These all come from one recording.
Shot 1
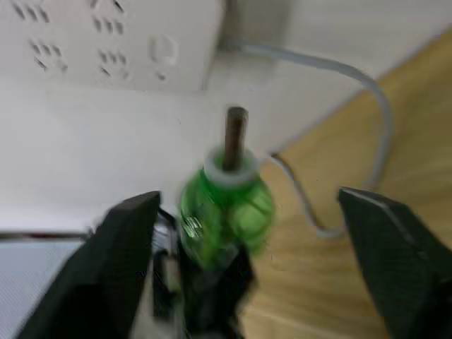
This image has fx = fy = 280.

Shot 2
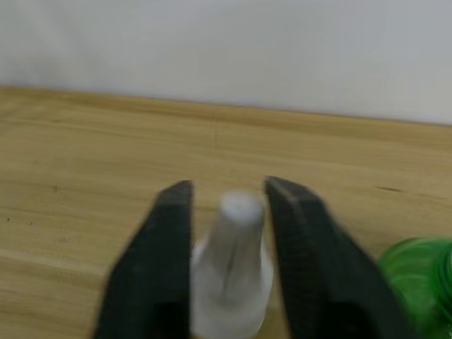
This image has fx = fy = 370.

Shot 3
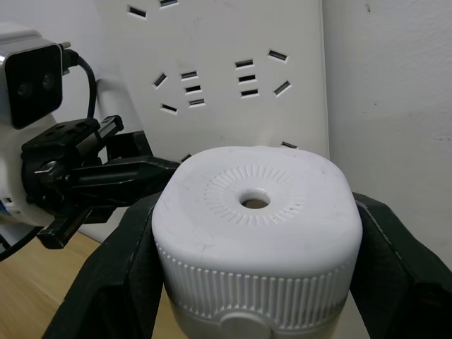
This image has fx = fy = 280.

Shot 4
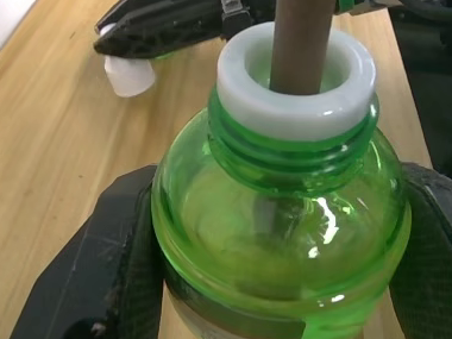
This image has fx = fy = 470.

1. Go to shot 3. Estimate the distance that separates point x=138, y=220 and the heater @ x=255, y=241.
They're about 3.3 cm apart.
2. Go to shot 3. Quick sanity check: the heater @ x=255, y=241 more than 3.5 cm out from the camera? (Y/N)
Y.
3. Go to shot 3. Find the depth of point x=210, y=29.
Somewhere near 11.2 cm.
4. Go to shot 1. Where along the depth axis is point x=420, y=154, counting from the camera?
It's about 22.9 cm away.
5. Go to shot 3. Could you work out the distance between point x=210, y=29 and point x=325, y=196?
Around 8.1 cm.
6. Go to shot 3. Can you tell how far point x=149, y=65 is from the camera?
I'd say 12.1 cm.
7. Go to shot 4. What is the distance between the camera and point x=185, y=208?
About 7.2 cm from the camera.
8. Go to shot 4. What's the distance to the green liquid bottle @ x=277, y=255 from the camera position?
Estimated at 6.7 cm.
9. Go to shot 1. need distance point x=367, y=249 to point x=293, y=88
Around 21.7 cm, point to point.
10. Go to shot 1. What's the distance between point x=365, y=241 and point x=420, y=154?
19.0 cm
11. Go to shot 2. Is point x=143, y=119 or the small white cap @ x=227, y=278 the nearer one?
The closer one is the small white cap @ x=227, y=278.
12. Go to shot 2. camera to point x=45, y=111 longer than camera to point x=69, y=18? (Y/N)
Y.
